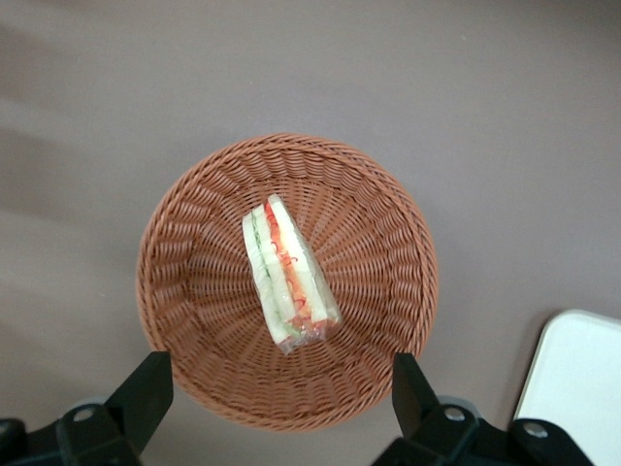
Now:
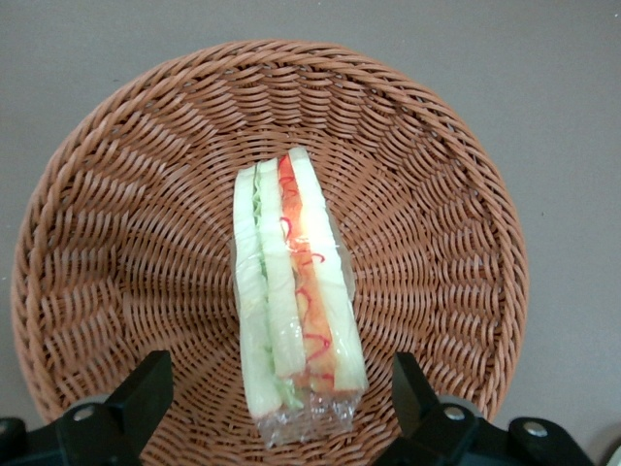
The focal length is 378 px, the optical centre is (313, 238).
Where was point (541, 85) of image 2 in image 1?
[424, 101]
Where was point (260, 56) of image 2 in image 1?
[235, 154]
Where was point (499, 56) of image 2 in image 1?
[390, 91]
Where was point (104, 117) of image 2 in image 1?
[162, 213]
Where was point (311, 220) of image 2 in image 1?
[287, 239]
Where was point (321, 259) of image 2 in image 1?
[296, 260]
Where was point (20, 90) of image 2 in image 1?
[106, 204]
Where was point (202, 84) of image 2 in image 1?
[208, 177]
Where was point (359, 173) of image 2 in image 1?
[316, 196]
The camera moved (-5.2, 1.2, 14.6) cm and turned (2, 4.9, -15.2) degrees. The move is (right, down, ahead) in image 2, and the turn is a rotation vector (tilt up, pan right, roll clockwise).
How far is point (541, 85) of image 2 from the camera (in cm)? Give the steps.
Match in image 1: (424, 101)
Lens distortion: small
Without the rotation = (424, 101) rotated by (-2, -4.9, 15.2) degrees = (418, 147)
Parallax in x = 418 - 541 = -123 px
Pixels from centre = 418 - 313 = 105 px
Depth = (focal length * move right - pixels from centre * move ahead) / parallax = (378 * (-5.2) - 105 * 14.6) / (-123) = (-1965.6 - 1533) / (-123) = -3498.6 / (-123) = 28.4 cm
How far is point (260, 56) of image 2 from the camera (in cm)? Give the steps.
Match in image 1: (235, 154)
Lens distortion: small
Without the rotation = (235, 154) rotated by (-2, -4.9, 15.2) degrees = (225, 144)
Parallax in y = 144 - 56 = 88 px
Pixels from centre = 144 - 238 = -94 px
Depth = (focal length * move down - pixels from centre * move ahead) / parallax = (378 * 1.2 - (-94) * 14.6) / 88 = (453.6 - (-1372.4)) / 88 = 1826 / 88 = 20.8 cm
